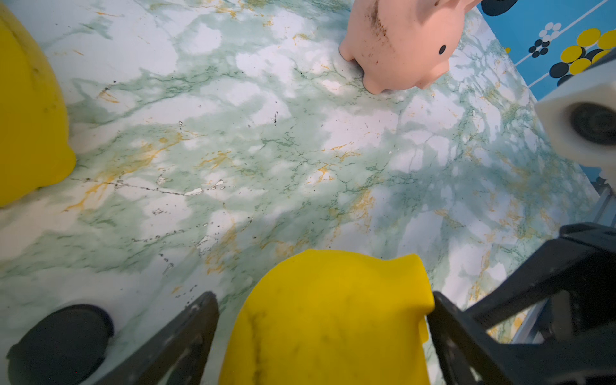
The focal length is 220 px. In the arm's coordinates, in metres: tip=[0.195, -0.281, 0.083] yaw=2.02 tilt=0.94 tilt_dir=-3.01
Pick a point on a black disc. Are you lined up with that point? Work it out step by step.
Black disc: pixel (71, 361)
Spot straight below the gripper: (318, 303)
Error right in the image ~ -0.102 m
Error up in the image ~ -0.026 m
Image right, in the arm's axes = (cos(yaw), sin(yaw)) = (cos(2.02), sin(2.02)) = (-0.434, 0.901)
Image up, in the arm's axes = (-sin(yaw), cos(yaw)) = (-0.901, -0.434)
Move = error right * image right + error up * image up = -0.102 * (-0.434, 0.901) + (-0.026) * (-0.901, -0.434) = (0.068, -0.081) m
Target = tip + move = (0.195, -0.281) + (0.068, -0.081) = (0.263, -0.362) m
Length of the move = sqrt(0.068**2 + (-0.081)**2) = 0.106 m
Lined up (within 0.02 m)? 0.106 >= 0.02, so no
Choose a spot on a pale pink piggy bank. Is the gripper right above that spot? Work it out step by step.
Pale pink piggy bank: pixel (401, 40)
Spot straight below the gripper: (318, 303)
Error right in the image ~ 0.078 m
Error up in the image ~ 0.194 m
Image right, in the arm's axes = (cos(yaw), sin(yaw)) = (cos(2.02), sin(2.02)) = (-0.434, 0.901)
Image up, in the arm's axes = (-sin(yaw), cos(yaw)) = (-0.901, -0.434)
Move = error right * image right + error up * image up = 0.078 * (-0.434, 0.901) + 0.194 * (-0.901, -0.434) = (-0.209, -0.014) m
Target = tip + move = (0.195, -0.281) + (-0.209, -0.014) = (-0.014, -0.295) m
Length of the move = sqrt((-0.209)**2 + (-0.014)**2) = 0.209 m
Lined up (within 0.02 m)? 0.209 >= 0.02, so no
